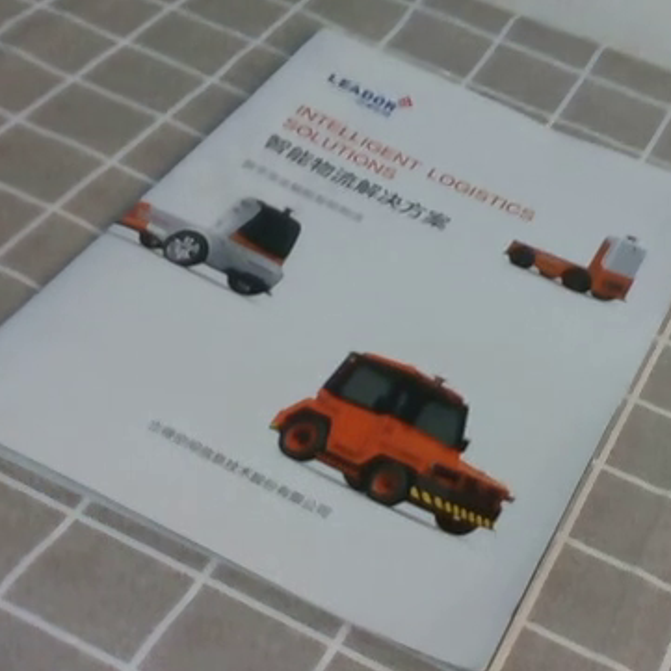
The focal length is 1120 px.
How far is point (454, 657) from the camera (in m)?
0.363
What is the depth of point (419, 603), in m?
0.373
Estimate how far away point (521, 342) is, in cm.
45.6
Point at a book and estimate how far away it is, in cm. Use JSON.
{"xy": [344, 311], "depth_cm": 45.1}
